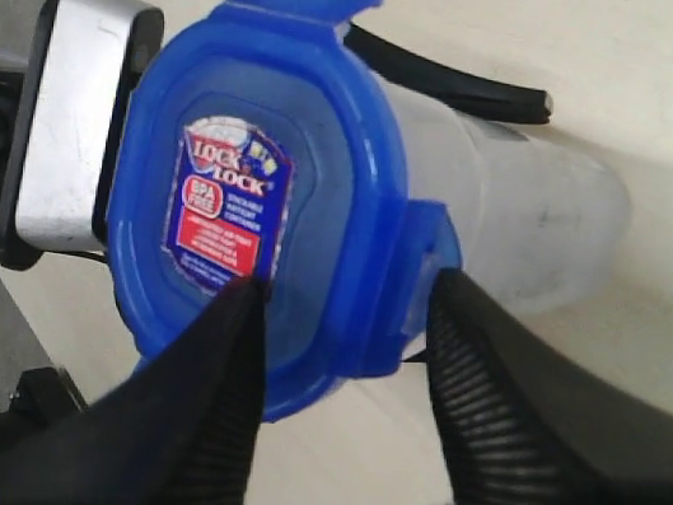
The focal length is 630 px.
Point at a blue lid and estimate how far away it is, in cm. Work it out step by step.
Position in the image: (262, 158)
Edges: (211, 14), (324, 393)
Size in the image = sqrt((324 - 211)^2 + (393 - 14)^2) = 395 px
Real size ≈ 7.9 cm
Depth = focal length * real size / size in the image = 630 * 7.9 / 395 = 12.6 cm
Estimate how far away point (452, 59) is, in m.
0.30
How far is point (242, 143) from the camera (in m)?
0.13
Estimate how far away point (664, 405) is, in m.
0.23
